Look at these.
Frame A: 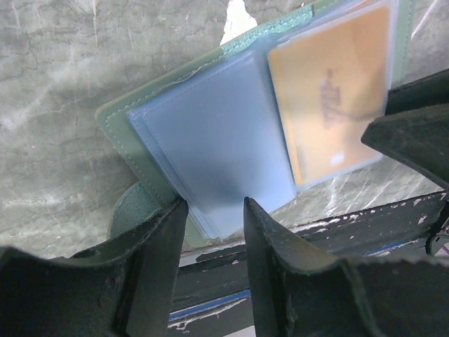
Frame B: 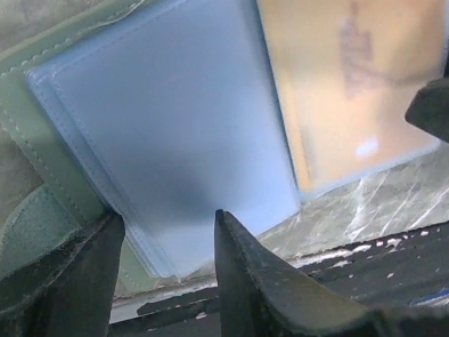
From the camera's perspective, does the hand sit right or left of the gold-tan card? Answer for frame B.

Left

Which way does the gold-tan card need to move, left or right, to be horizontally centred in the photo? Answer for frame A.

Left

